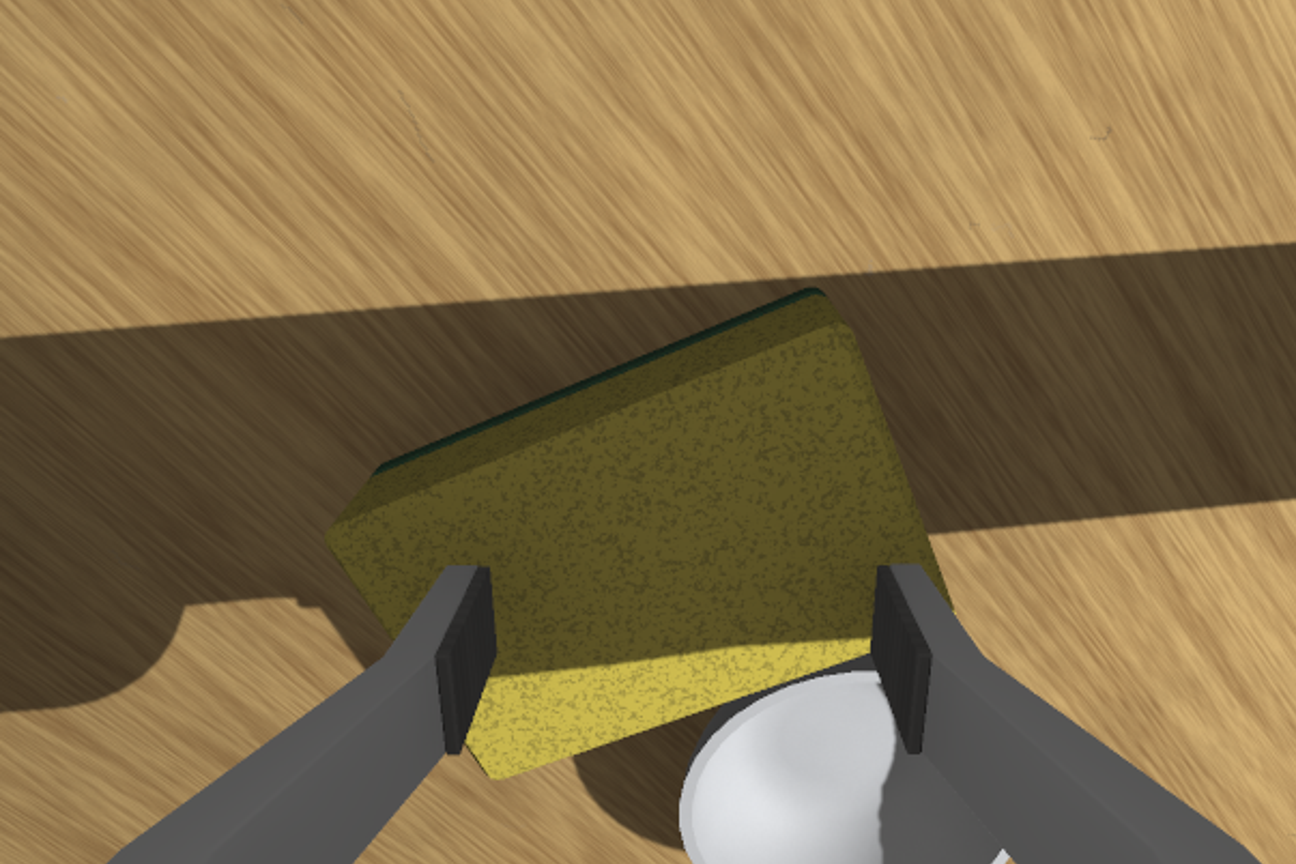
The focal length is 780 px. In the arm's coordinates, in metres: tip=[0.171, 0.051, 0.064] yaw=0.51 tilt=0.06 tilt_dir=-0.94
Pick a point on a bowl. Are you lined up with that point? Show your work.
Bowl: at (826, 802)
Spot straight below the gripper: (683, 596)
Offset right in the image ~ 0.039 m
Offset up in the image ~ -0.086 m
Image right, in the arm's axes = (cos(yaw), sin(yaw)) = (cos(0.51), sin(0.51)) = (0.873, 0.488)
Image up, in the arm's axes = (-sin(yaw), cos(yaw)) = (-0.488, 0.873)
Move = offset right * image right + offset up * image up = 0.039 * (0.873, 0.488) + (-0.086) * (-0.488, 0.873) = (0.076, -0.056) m
Target = tip + move = (0.171, 0.051) + (0.076, -0.056) = (0.247, -0.005) m
Length of the move = sqrt(0.076**2 + (-0.056)**2) = 0.094 m
Lined up (within 0.02 m)? 0.094 >= 0.02, so no
